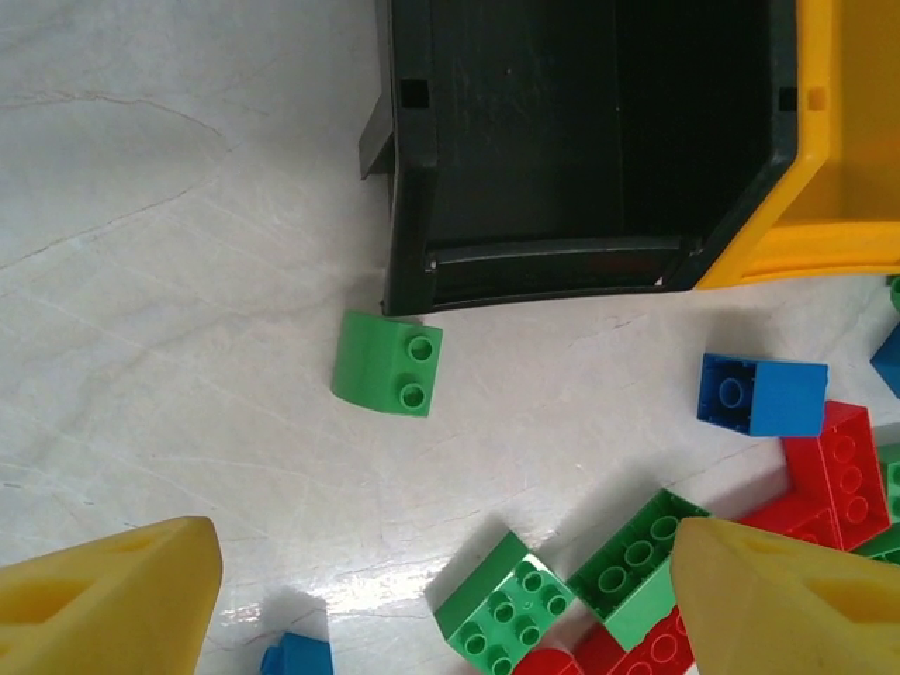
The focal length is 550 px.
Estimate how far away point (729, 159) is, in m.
0.18
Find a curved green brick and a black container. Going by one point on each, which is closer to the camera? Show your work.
Curved green brick: pixel (386, 364), depth ≈ 18.7 cm
Black container: pixel (570, 148), depth ≈ 22.6 cm
Compare the depths: 18.7 < 22.6
Answer: curved green brick
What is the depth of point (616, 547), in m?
0.25
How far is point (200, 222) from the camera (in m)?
0.19
